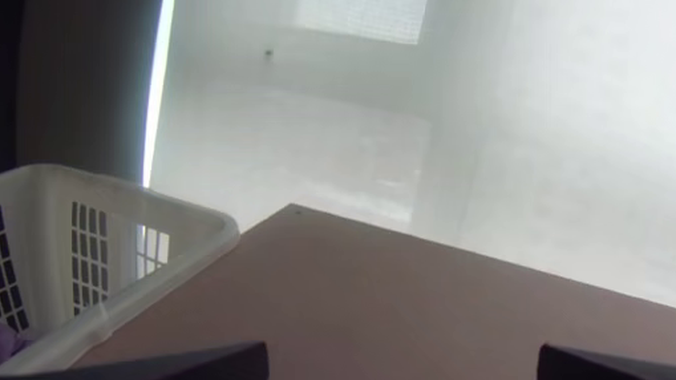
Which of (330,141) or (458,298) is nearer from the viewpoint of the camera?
(458,298)

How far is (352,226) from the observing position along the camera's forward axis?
506mm

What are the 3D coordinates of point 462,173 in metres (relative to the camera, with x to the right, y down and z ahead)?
(0.181, -0.026, 0.652)

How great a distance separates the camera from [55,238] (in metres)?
0.581

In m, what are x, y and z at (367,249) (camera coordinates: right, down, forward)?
(0.029, 0.059, 0.457)

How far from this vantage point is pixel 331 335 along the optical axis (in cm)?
30.5

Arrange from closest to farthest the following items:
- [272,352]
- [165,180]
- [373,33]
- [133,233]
[272,352]
[133,233]
[373,33]
[165,180]

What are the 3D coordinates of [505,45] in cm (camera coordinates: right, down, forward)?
(23.1, -21.1, 60.1)

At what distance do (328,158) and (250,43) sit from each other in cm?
23.2

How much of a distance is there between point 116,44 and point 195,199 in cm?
35.0

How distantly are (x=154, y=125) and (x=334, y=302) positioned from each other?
0.600 meters

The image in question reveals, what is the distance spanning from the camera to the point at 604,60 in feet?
1.841

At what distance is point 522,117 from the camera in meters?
0.613

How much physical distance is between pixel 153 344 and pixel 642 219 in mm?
654

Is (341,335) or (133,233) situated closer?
(341,335)

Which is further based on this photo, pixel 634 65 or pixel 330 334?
pixel 634 65

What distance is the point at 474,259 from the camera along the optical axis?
1.553ft

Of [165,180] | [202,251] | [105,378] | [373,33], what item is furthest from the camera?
[165,180]

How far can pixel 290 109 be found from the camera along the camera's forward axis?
714 mm

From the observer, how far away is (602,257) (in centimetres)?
60.3

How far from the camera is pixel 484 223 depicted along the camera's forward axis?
2.147 ft

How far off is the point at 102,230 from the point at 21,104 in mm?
622

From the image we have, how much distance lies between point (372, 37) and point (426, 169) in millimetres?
213
